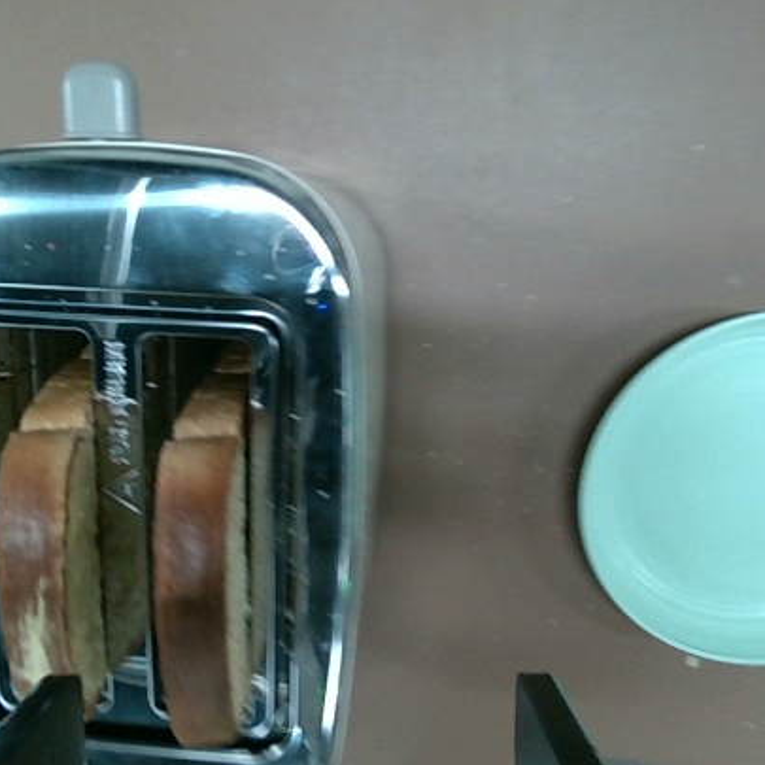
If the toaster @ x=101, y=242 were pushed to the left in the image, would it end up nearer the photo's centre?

no

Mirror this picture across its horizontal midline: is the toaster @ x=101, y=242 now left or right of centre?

left

